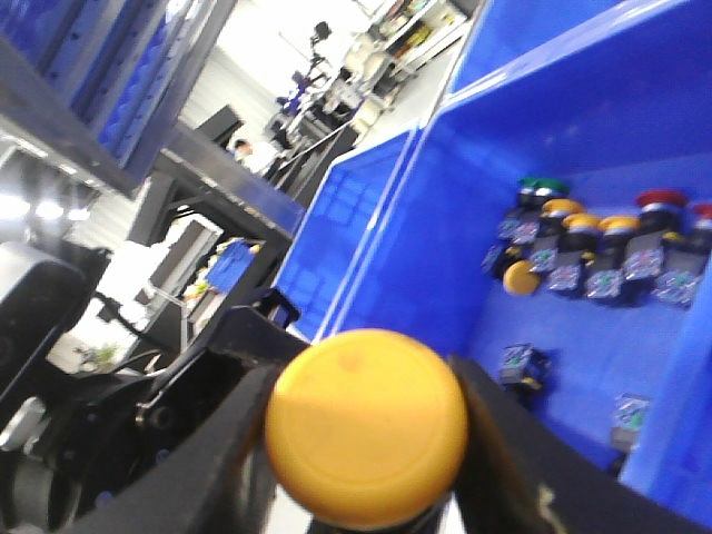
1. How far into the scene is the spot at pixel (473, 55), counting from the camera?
approx. 64.3 cm
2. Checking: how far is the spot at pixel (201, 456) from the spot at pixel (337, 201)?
approx. 96.6 cm
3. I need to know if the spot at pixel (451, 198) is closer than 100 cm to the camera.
yes
